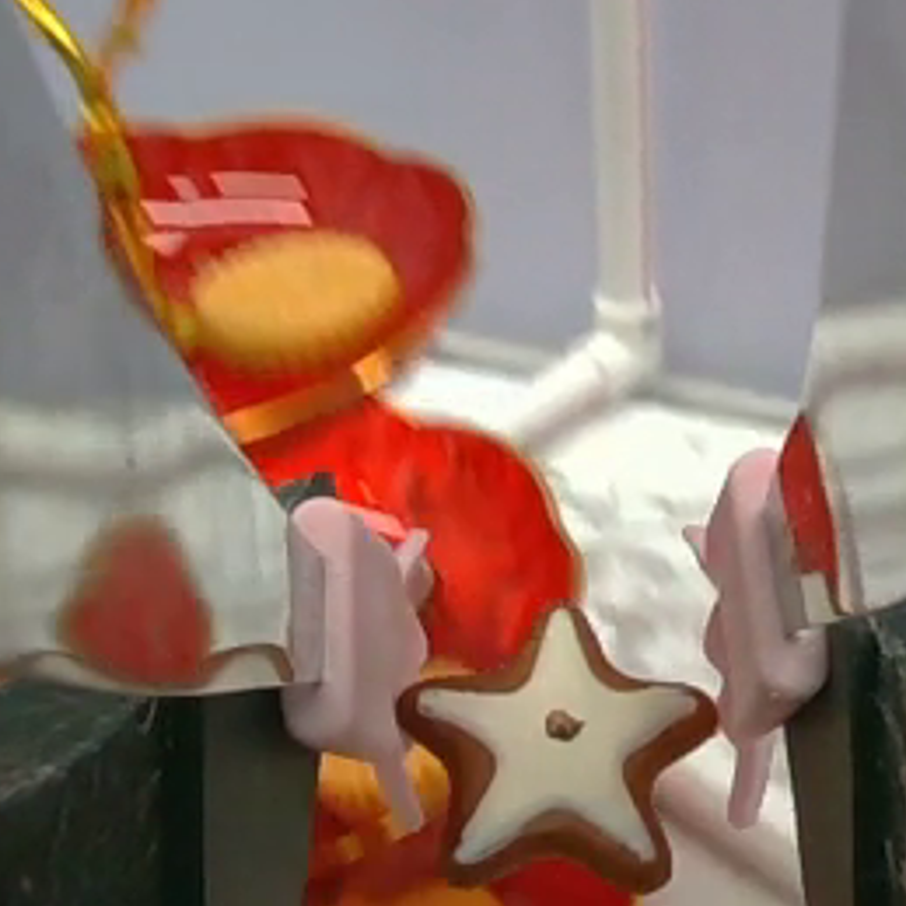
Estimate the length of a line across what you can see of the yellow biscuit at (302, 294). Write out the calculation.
True size ≈ 4.6 cm
Edges: (208, 341), (383, 254)
Size in pixels = √((383 - 208)² + (341 - 254)²) = 195 px
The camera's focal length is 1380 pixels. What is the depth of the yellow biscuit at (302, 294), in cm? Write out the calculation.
Depth = focal length × true size / size in pixels = 1380 × 4.6 / 195 = 32.6 cm
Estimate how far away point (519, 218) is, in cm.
71.0
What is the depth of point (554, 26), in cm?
64.8
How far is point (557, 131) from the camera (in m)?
0.674
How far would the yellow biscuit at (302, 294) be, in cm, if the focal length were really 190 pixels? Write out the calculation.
Depth = focal length × true size / size in pixels = 190 × 4.6 / 195 = 4.5 cm
